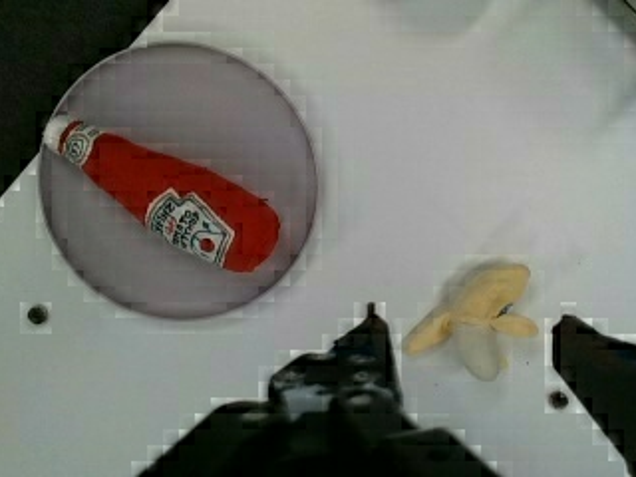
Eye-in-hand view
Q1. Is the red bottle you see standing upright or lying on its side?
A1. Lying on its side

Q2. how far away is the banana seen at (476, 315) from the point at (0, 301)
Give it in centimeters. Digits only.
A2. 43.9

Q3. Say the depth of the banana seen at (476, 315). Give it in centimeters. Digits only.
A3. 56.1

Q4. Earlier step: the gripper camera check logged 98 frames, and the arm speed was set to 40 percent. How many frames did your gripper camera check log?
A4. 98 frames

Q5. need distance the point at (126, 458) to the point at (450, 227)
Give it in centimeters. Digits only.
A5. 36.9

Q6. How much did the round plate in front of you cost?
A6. I can't tell the plate's price from a photo.

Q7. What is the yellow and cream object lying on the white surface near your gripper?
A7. It looks like a soft toy banana that is partly peeled.

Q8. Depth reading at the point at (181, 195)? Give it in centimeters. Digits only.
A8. 52.4

